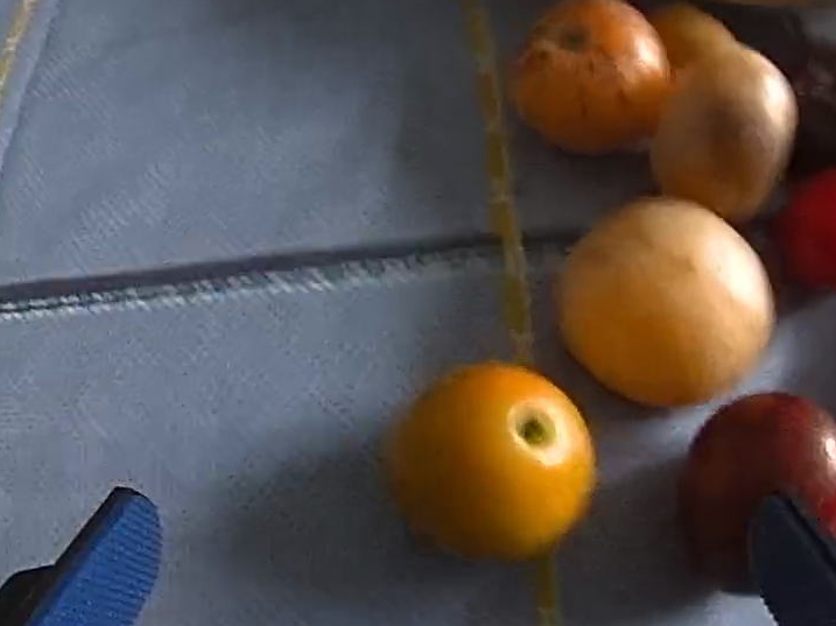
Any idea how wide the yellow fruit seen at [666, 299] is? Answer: approximately 4.3cm
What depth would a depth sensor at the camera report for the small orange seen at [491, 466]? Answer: approximately 11.6cm
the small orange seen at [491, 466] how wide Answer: approximately 3.6cm
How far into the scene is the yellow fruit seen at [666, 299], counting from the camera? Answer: approximately 13.4cm
